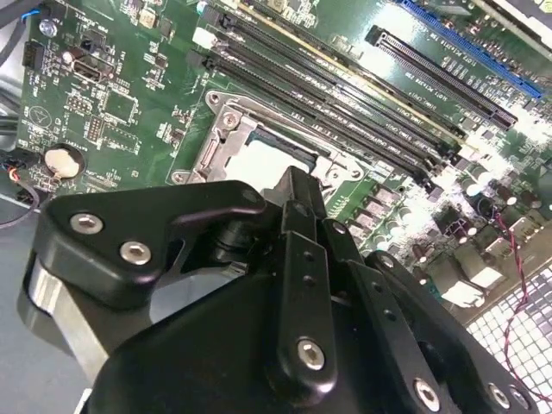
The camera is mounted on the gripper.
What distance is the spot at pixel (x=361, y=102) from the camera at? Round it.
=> 19 cm
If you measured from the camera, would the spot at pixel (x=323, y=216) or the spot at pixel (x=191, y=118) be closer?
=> the spot at pixel (x=323, y=216)
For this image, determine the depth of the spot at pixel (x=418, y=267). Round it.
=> 25 cm
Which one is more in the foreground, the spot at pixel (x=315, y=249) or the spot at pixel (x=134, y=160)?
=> the spot at pixel (x=315, y=249)
